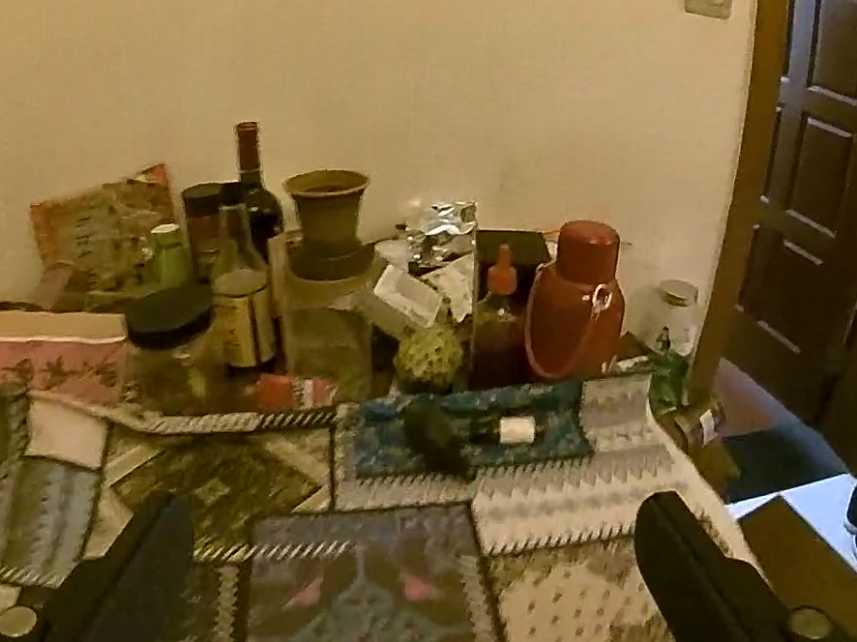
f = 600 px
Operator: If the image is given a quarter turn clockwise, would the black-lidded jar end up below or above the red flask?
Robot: above
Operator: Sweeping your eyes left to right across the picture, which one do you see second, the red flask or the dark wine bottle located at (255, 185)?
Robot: the red flask
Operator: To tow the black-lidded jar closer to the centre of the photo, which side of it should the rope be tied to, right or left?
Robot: right
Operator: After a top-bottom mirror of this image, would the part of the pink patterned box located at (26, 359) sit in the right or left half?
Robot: left
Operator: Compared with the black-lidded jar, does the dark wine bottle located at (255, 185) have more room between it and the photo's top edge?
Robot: no
